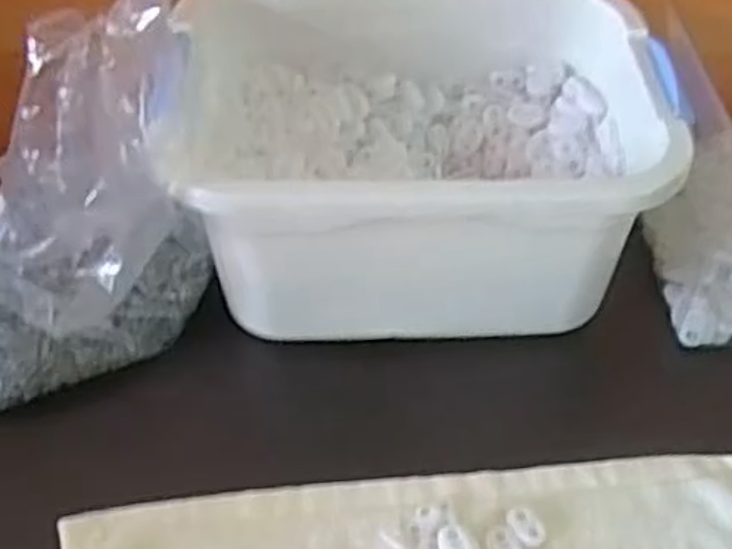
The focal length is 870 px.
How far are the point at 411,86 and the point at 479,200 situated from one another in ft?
0.519

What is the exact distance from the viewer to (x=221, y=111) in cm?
51.4

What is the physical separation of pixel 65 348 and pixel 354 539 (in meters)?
0.178

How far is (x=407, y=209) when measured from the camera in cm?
40.9

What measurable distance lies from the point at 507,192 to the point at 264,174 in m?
0.121

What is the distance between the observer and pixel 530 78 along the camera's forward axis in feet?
1.777

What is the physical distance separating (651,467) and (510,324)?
109 mm

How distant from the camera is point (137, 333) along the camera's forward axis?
0.472m

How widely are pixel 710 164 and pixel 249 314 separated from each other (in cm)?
32.0

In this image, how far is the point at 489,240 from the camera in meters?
0.429

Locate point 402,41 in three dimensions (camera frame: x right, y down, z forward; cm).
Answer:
(2.4, -13.7, 54.7)

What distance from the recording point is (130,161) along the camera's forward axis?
0.431 metres

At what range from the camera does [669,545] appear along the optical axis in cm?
38.9

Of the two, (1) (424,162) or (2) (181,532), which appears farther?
(1) (424,162)

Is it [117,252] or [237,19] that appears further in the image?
[237,19]

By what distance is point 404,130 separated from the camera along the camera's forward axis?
53.5 centimetres

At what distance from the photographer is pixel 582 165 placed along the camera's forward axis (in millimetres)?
487

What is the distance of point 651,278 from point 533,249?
11.5cm

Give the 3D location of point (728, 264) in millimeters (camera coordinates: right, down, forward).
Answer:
(215, -6, 505)

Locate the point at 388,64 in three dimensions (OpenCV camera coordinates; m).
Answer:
(0.015, -0.125, 0.549)
